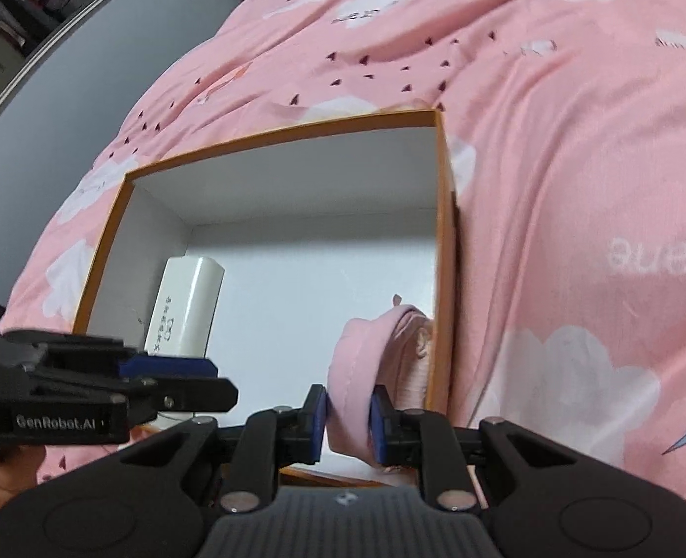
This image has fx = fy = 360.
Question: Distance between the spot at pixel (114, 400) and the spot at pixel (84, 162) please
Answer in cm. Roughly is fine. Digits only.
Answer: 158

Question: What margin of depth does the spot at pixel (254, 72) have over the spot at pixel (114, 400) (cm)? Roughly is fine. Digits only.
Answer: 38

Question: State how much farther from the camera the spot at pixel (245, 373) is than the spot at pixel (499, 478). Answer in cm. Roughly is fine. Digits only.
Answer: 23

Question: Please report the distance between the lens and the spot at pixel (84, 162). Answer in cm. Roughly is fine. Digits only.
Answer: 121

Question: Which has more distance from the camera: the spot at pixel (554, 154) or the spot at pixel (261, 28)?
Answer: spot at pixel (261, 28)

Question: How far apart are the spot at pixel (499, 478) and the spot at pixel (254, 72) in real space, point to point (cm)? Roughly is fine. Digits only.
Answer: 58

